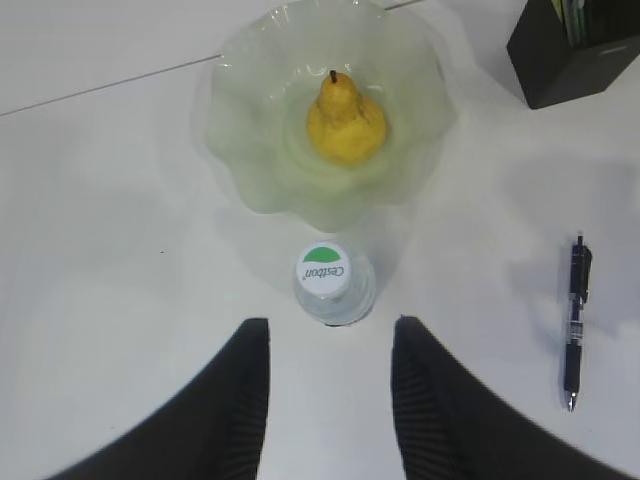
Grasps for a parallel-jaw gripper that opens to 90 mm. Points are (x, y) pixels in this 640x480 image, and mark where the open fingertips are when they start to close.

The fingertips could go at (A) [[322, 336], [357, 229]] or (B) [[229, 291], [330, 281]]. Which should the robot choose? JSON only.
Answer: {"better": "A", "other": "finger_hits_object"}

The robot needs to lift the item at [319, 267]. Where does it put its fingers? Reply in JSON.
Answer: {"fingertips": [[296, 317], [374, 259]]}

